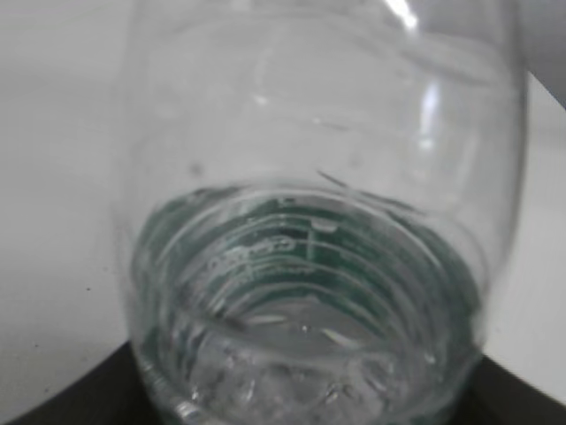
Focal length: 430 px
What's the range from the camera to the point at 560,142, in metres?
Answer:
Estimated at 0.326 metres.
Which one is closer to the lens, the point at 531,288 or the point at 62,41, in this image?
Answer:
The nearer one is the point at 531,288.
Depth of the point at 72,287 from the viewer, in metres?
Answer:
Maybe 0.171 metres.
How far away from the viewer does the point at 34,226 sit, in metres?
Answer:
Roughly 0.193 metres from the viewpoint.
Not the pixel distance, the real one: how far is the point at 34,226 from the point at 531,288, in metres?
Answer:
approx 0.227 metres
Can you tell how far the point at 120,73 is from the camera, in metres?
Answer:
About 0.320 metres.
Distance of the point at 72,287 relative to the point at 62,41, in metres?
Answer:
The distance is about 0.262 metres.
